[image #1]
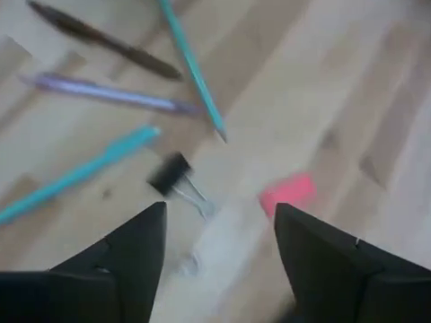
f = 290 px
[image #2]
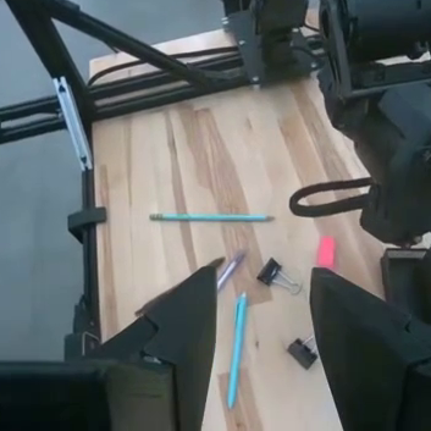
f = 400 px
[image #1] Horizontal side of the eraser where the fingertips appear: left
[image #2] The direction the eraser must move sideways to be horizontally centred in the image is left.
